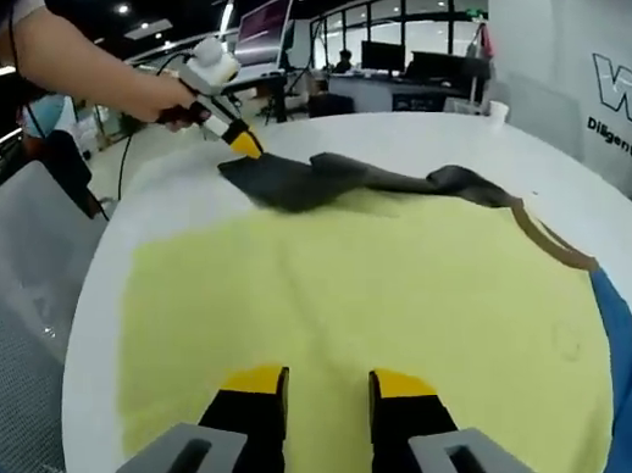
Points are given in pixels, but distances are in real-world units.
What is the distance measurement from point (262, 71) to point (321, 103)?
220.7 centimetres

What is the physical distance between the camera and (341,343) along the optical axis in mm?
140

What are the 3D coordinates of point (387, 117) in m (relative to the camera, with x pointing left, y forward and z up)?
(-0.177, 0.588, 0.303)

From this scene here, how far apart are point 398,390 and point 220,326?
0.119 metres

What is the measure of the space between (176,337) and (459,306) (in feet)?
0.630

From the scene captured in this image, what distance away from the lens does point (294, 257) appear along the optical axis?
7.88 inches

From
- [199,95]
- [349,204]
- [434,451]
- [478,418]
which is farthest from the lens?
[199,95]

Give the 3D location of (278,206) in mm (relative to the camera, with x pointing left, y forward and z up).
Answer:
(38, 264, 31)

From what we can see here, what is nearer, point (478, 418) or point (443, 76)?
point (478, 418)

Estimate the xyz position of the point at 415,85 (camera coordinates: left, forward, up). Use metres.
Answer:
(-0.822, 1.802, 1.289)

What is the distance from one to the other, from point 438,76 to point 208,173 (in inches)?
111.80

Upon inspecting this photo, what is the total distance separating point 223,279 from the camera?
18.6cm

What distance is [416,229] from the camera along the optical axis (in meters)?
0.218

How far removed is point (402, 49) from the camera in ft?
7.418

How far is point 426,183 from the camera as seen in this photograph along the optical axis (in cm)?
27.2

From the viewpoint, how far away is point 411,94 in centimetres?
184.5

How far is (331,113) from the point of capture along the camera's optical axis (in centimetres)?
248.4

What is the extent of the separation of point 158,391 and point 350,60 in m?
5.472

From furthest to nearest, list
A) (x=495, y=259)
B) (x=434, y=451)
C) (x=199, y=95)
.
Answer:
(x=199, y=95), (x=495, y=259), (x=434, y=451)

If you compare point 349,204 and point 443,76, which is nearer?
point 349,204

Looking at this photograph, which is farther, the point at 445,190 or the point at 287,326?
the point at 445,190

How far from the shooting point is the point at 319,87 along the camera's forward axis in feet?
12.062

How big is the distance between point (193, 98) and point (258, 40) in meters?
0.487
